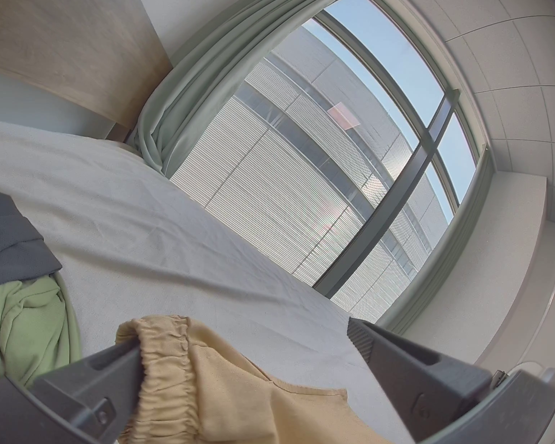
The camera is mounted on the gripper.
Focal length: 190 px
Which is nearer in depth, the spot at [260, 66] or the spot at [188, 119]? spot at [188, 119]
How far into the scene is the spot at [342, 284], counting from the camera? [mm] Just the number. 1315
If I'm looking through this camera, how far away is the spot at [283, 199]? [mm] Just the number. 1177
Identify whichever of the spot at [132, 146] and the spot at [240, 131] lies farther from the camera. spot at [240, 131]
